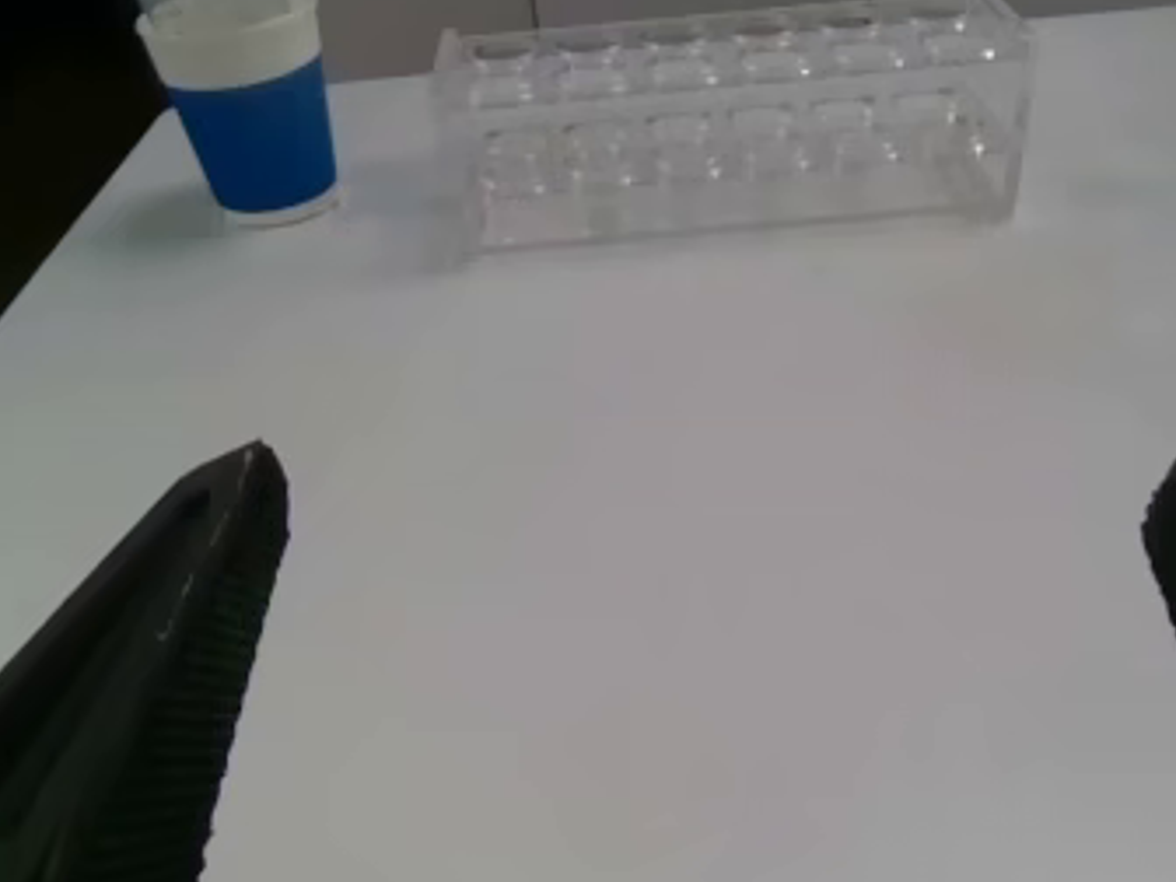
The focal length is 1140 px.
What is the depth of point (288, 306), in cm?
47.2
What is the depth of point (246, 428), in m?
0.406
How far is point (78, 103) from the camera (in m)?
2.932
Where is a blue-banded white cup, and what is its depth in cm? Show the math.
Pixel: (246, 78)
Endpoints: (229, 27), (264, 223)
Size in the image = sqrt((264 - 229)**2 + (223 - 27)**2) = 199 px
Actual size ~ 8.6 cm
Depth = focal length * actual size / size in the image = 1140 * 8.6 / 199 = 49.3 cm
